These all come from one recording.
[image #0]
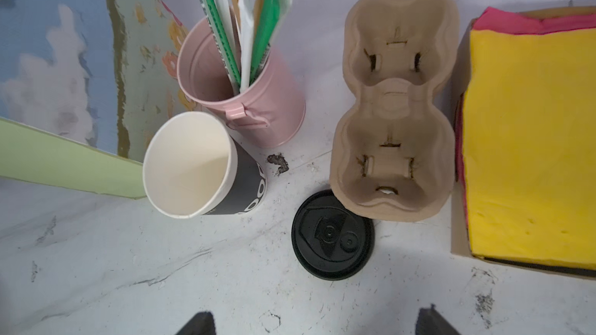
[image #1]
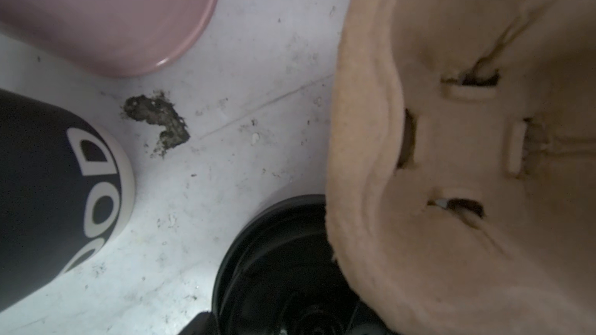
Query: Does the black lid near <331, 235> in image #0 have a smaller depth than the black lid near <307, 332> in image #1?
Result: no
